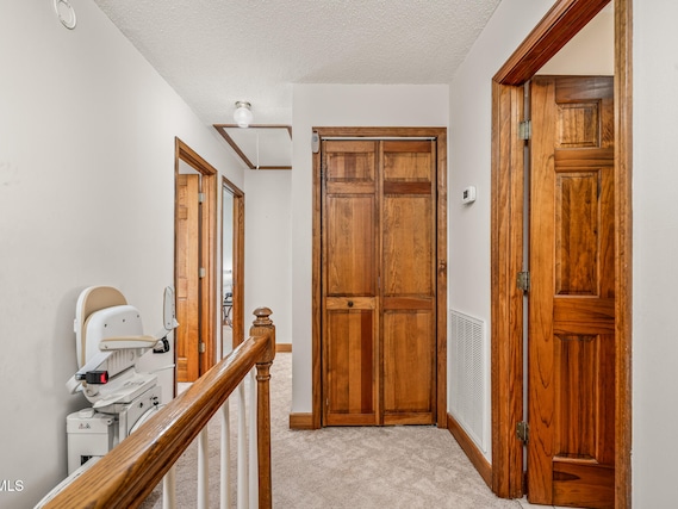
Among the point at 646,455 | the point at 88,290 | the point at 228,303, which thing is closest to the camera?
the point at 646,455

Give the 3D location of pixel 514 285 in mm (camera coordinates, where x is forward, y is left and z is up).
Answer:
(1946, -868, -153)

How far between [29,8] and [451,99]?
239 cm

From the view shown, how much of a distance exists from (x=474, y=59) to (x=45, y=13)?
213cm

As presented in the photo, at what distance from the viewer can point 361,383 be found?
2847 millimetres

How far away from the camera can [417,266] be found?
2865 mm

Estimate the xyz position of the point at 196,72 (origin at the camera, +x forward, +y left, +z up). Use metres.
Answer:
(2.67, 0.97, 1.23)

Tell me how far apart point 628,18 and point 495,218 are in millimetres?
1054

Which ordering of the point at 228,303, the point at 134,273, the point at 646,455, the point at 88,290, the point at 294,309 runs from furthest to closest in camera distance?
the point at 228,303 > the point at 294,309 > the point at 134,273 > the point at 88,290 > the point at 646,455

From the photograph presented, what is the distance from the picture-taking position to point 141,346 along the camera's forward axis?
176 centimetres

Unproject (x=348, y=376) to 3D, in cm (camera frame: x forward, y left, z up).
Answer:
(286, -7, -88)

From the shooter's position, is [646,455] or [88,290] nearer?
[646,455]

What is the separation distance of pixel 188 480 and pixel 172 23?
247 cm

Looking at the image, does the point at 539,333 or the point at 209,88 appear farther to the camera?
the point at 209,88

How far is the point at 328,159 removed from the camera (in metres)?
2.88

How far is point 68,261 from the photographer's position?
1.75 metres

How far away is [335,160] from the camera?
2.88 m

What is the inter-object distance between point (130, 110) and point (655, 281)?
2589mm

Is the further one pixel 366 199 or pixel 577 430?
pixel 366 199

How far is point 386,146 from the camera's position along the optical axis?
288 cm

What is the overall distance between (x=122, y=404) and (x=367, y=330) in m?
1.62

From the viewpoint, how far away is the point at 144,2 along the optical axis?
1946mm

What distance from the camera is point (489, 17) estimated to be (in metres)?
2.07
